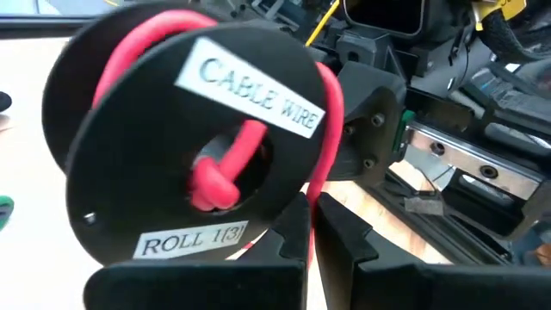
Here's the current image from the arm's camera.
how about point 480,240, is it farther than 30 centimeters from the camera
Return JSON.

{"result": true}

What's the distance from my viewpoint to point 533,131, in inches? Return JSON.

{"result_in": 3.9}

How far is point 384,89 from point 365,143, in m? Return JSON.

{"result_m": 0.028}

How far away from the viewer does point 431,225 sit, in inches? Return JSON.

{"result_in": 16.3}

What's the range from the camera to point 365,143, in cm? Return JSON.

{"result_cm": 13.1}

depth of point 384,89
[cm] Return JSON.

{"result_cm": 11.3}

